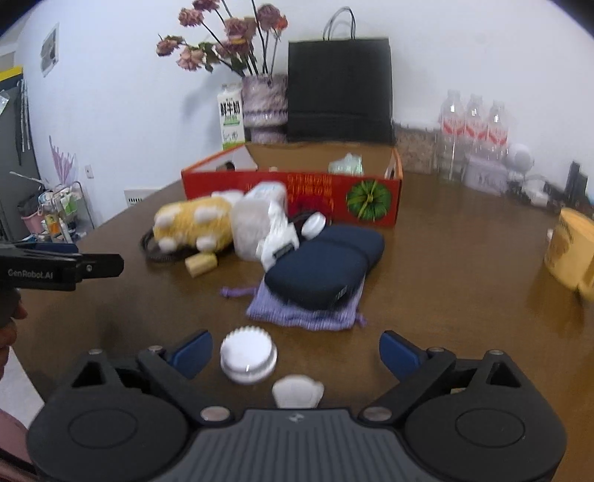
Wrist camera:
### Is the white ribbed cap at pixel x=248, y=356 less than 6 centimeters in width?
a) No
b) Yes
b

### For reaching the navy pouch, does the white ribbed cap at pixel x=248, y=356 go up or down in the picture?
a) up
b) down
a

